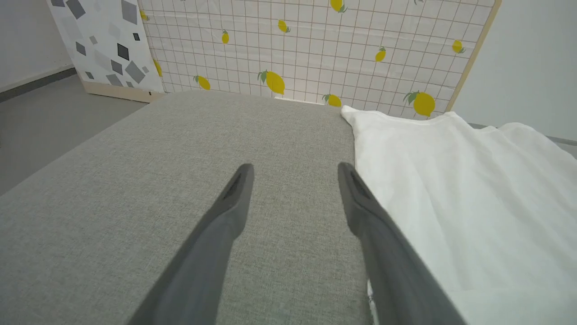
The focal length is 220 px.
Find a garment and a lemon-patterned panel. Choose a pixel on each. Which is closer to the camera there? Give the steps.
Garment: pixel (473, 202), depth ≈ 22.6 cm
Lemon-patterned panel: pixel (315, 45), depth ≈ 82.8 cm
Comparison: 22.6 < 82.8
Answer: garment
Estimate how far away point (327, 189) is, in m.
0.24
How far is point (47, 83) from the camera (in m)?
1.38
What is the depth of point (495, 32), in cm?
79.7
